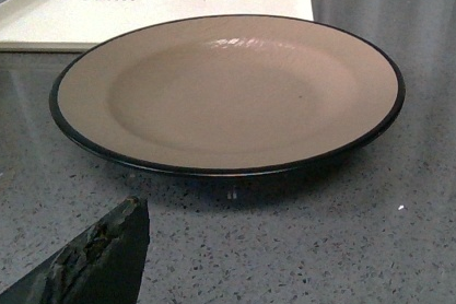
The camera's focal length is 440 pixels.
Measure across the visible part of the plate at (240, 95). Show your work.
Physical size ≈ 21.2 cm
Edge pixels: (50, 96), (404, 96)
Size in pixels = 404 - 50 = 354 px
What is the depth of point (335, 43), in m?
0.345
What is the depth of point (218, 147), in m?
0.277
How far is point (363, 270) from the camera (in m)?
0.210
